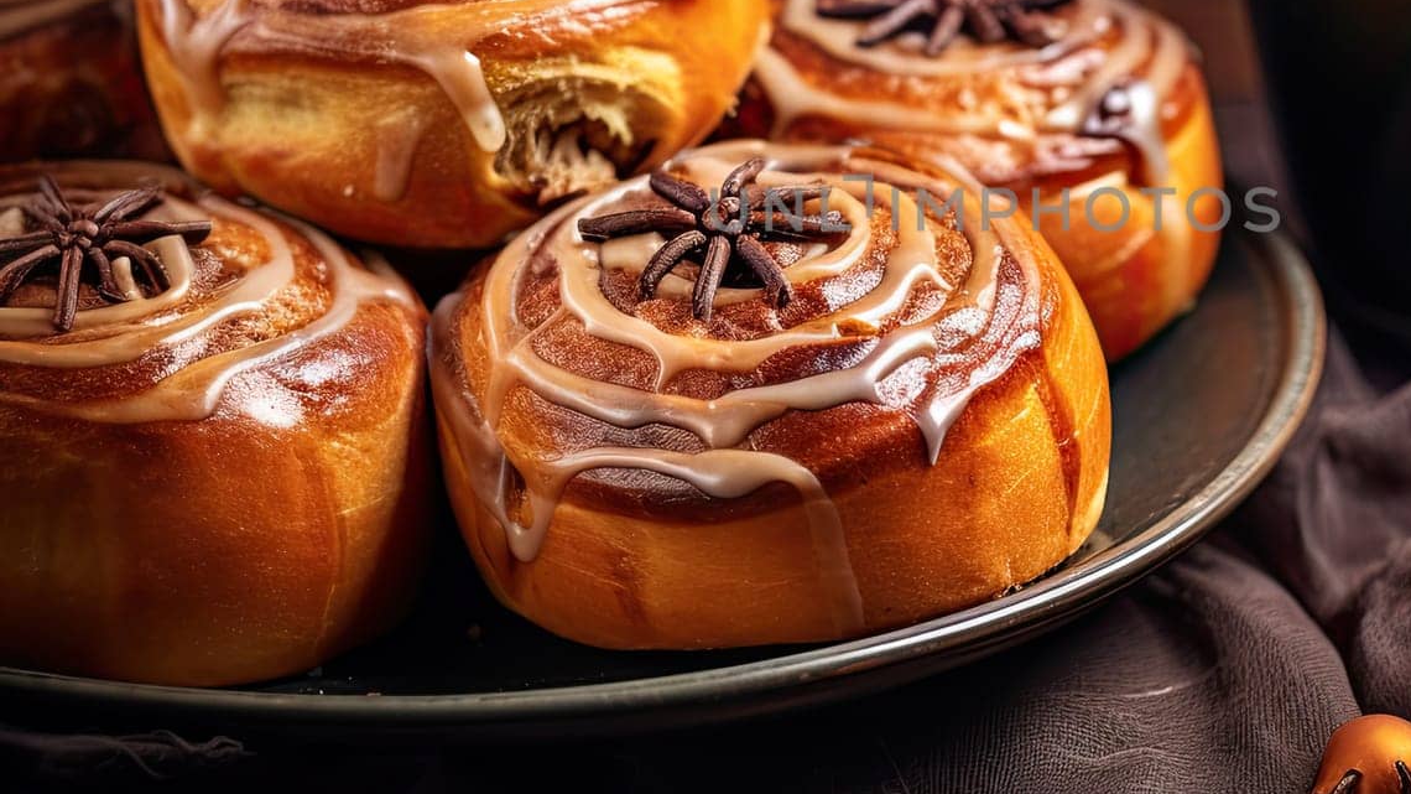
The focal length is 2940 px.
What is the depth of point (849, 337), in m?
0.326
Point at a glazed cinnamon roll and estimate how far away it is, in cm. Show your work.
Pixel: (765, 404)
Edges: (444, 427), (1104, 379)
Size in pixels = √((1104 - 444)² + (427 - 379)²) = 662 px
Physical size ≈ 7.4 cm
Depth = focal length · physical size / size in pixels = 2940 · 7.4 / 662 = 32.9 cm
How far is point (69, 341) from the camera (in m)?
0.322
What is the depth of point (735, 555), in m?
0.319
